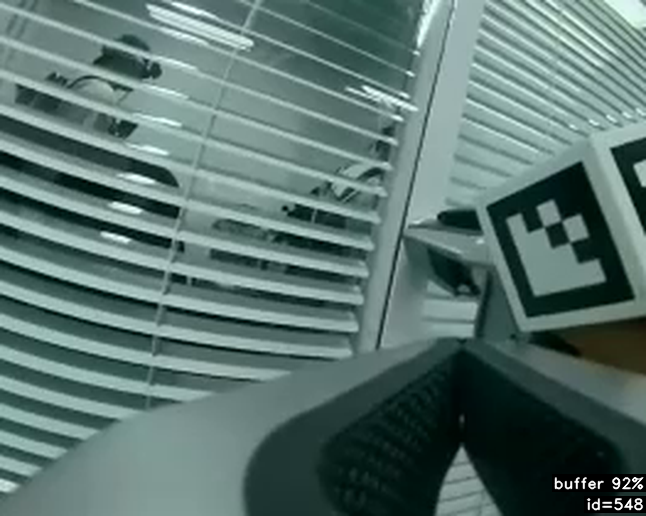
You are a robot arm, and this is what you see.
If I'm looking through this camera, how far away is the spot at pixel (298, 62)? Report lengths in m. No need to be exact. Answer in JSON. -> {"answer_m": 0.28}
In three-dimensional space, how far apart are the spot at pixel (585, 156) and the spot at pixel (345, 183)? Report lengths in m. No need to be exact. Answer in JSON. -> {"answer_m": 0.22}
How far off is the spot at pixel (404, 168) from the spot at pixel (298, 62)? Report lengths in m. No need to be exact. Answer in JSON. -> {"answer_m": 0.12}
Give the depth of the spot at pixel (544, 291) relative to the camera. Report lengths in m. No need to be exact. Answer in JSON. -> {"answer_m": 0.12}
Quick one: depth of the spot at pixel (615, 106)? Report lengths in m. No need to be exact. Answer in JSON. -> {"answer_m": 0.36}
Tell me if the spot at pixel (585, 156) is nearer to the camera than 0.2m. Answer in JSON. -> {"answer": true}
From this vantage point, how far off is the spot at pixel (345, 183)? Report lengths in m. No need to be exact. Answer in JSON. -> {"answer_m": 0.30}
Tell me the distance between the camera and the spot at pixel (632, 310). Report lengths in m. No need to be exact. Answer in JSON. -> {"answer_m": 0.09}
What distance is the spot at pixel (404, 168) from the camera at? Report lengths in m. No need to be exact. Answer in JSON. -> {"answer_m": 0.30}
